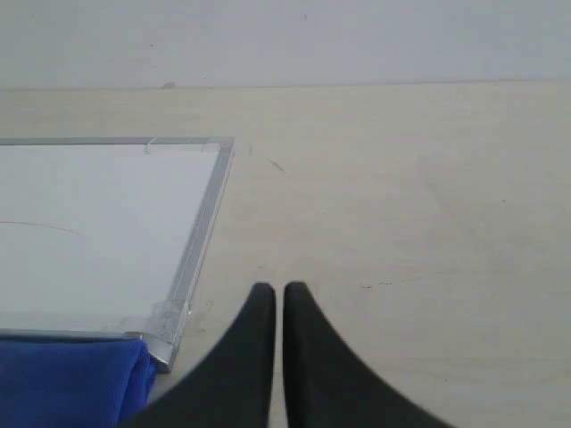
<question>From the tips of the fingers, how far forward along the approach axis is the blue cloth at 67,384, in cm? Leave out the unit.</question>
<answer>9.2</answer>
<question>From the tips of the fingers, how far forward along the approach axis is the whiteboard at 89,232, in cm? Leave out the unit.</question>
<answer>27.8</answer>
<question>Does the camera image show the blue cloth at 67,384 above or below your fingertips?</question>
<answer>below</answer>
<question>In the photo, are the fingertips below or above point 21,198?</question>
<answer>below</answer>
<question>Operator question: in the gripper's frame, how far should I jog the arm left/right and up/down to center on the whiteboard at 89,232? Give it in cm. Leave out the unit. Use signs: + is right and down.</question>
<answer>(-17.9, 10.5)</answer>
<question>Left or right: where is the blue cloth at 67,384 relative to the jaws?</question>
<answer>left</answer>
